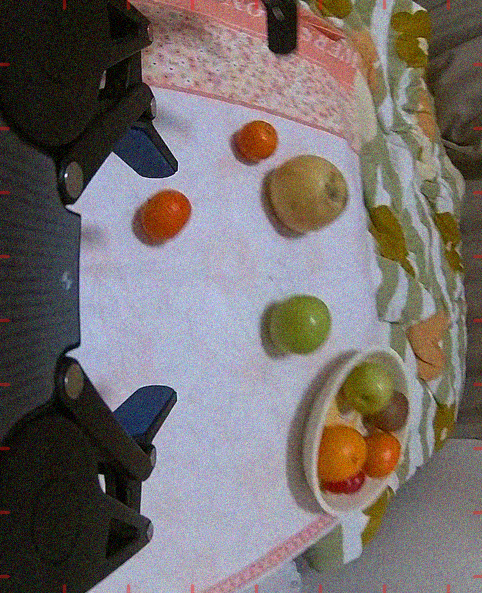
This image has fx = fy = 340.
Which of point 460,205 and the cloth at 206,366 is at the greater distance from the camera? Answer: point 460,205
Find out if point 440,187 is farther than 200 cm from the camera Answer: nope
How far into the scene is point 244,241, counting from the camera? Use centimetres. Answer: around 28.8 cm
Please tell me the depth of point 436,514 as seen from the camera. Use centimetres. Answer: around 77.0 cm
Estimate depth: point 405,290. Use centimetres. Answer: around 73.5 cm
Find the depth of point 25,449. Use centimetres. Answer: around 4.3 cm
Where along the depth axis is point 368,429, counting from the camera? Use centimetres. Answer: around 37.9 cm
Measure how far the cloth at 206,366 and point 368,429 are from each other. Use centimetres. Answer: around 24.3 cm
